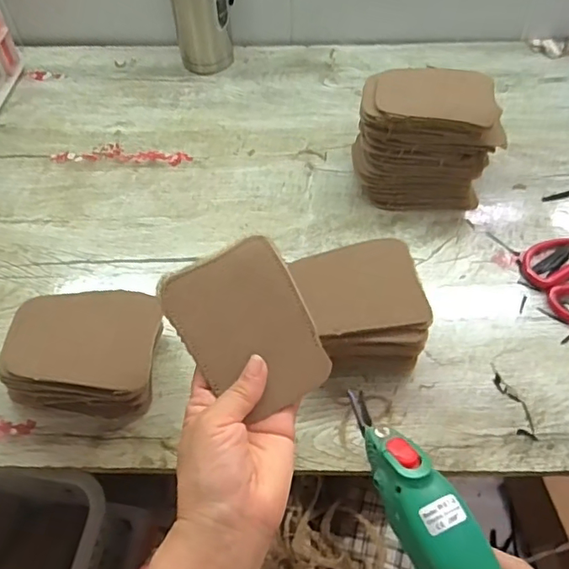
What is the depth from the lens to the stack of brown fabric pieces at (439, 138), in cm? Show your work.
Edge pixels: (353, 144), (507, 144)
Actual size across the view ≈ 16.8 cm
Apparent size = 507 - 353 = 154 px
Focal length ≈ 530 px
Depth = focal length * actual size / apparent size = 530 * 16.8 / 154 = 57.8 cm
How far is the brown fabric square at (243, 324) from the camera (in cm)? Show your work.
Edge pixels: (211, 257), (287, 408)
Actual size across the view ≈ 11.9 cm
Apparent size = sqrt((287 - 211)^2 + (408 - 257)^2) = 169 px
Depth = focal length * actual size / apparent size = 530 * 11.9 / 169 = 37.3 cm
